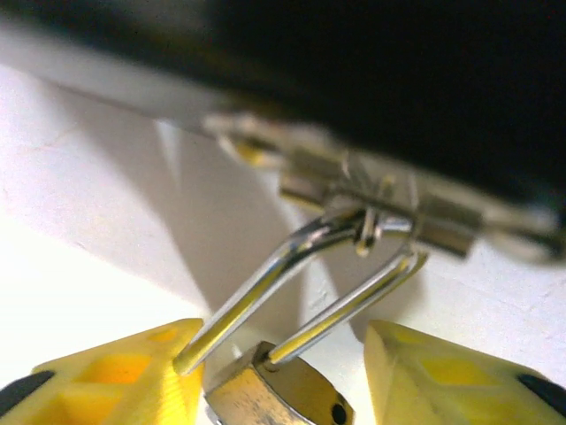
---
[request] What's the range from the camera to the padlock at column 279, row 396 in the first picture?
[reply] Approximately 7.8 cm.
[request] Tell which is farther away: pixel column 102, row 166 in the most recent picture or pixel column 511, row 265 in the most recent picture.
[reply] Pixel column 102, row 166 in the most recent picture.
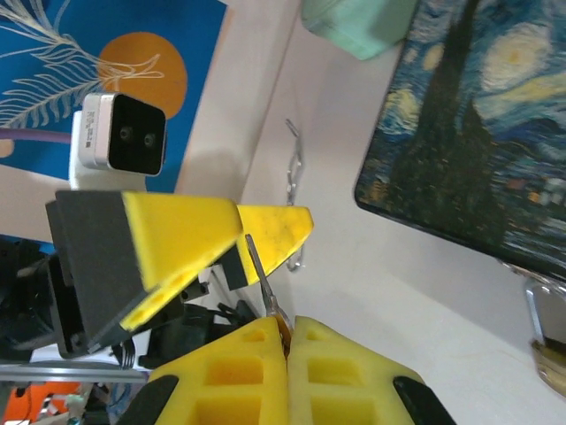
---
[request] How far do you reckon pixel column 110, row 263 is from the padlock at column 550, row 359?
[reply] Approximately 20.6 cm.
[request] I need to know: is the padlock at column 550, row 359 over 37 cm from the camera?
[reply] Nope.
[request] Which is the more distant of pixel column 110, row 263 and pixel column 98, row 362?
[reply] Pixel column 98, row 362.
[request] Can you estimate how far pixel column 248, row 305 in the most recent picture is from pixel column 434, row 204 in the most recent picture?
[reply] Approximately 44.0 cm.
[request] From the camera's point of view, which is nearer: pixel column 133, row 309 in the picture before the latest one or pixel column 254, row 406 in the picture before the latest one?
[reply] Pixel column 254, row 406 in the picture before the latest one.
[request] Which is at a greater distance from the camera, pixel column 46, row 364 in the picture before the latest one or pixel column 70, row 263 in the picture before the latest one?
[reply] Pixel column 70, row 263 in the picture before the latest one.
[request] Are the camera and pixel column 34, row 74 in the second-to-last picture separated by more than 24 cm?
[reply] Nope.
